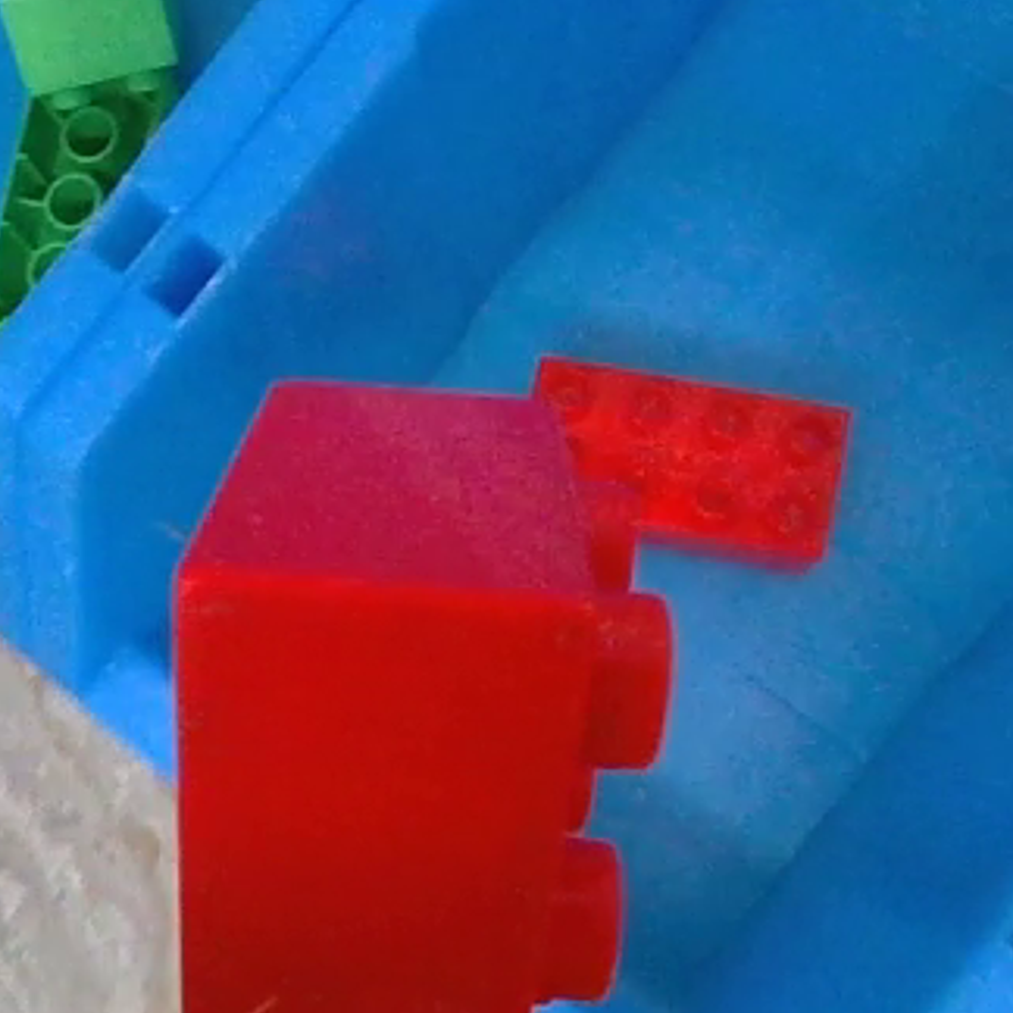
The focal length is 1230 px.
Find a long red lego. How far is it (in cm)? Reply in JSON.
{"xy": [389, 851], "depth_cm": 6.2}
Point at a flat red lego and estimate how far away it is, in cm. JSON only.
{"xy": [692, 451], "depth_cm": 24.8}
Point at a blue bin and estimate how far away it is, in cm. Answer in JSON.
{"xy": [92, 445], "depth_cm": 17.1}
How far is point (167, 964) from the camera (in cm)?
27.6
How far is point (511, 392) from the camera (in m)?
0.275
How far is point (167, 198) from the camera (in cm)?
17.3
